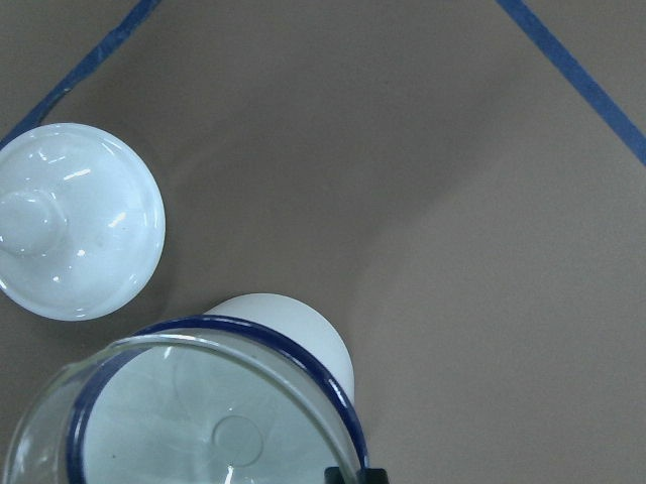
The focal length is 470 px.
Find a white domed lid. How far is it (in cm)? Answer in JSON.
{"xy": [84, 224], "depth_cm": 23.9}
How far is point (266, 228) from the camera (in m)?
0.26
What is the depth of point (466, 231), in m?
0.25
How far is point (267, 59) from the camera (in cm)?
25.1
